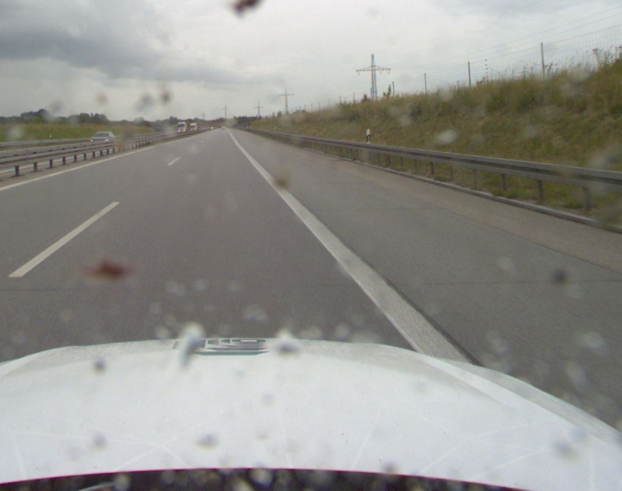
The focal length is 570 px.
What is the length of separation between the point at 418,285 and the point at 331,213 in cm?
459

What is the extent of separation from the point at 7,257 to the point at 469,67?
22250mm

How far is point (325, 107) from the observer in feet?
183

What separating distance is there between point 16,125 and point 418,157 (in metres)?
60.3

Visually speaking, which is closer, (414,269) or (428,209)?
(414,269)

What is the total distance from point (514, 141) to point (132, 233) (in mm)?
11350

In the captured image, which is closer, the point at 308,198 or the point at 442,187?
the point at 308,198

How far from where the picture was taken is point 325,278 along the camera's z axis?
602 centimetres

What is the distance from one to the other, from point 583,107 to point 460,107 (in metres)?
7.93

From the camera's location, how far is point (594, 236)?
330 inches

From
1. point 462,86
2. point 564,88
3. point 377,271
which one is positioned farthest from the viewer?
point 462,86

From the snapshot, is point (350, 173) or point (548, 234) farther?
point (350, 173)

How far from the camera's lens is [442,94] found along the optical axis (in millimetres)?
25549

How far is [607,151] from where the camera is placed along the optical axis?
12157 millimetres

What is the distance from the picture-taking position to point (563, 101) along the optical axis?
1605cm

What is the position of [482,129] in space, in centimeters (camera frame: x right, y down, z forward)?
(525, -370, 1873)

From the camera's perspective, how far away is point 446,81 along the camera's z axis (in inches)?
1016

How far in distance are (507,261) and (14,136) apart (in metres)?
62.7

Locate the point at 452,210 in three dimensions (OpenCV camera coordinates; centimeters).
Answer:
(235, -66, 1055)

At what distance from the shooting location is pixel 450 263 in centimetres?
669

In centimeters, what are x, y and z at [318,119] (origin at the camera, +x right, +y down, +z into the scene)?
(57, -1143, 5236)

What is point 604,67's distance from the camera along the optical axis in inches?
619

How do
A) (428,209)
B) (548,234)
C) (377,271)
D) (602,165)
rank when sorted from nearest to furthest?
(377,271), (548,234), (428,209), (602,165)
